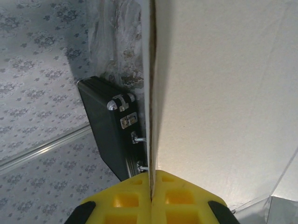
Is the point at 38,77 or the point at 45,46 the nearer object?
the point at 45,46

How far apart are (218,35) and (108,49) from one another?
1.211 feet

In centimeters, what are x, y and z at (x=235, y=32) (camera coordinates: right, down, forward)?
(4.0, -3.8, 8.5)

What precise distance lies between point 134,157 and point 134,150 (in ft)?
0.076

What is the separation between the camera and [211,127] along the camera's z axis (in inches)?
4.30

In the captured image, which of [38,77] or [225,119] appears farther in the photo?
[38,77]

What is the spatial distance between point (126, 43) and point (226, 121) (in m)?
0.288

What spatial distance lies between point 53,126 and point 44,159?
158 millimetres

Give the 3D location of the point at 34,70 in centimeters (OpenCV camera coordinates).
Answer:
(-31.9, -11.6, 49.7)

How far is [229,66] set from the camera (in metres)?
0.092

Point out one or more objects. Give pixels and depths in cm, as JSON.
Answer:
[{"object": "thin upright box panel", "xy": [224, 93], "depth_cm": 9.9}, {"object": "case", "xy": [110, 126], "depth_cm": 40.8}]

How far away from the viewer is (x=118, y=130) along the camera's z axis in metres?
0.395

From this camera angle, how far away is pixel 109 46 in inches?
15.88

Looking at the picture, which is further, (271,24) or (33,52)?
(33,52)

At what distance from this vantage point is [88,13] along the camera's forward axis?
0.419 meters

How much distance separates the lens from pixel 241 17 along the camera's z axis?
0.268 feet

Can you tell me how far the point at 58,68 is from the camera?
544 mm

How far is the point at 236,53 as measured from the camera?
0.293ft
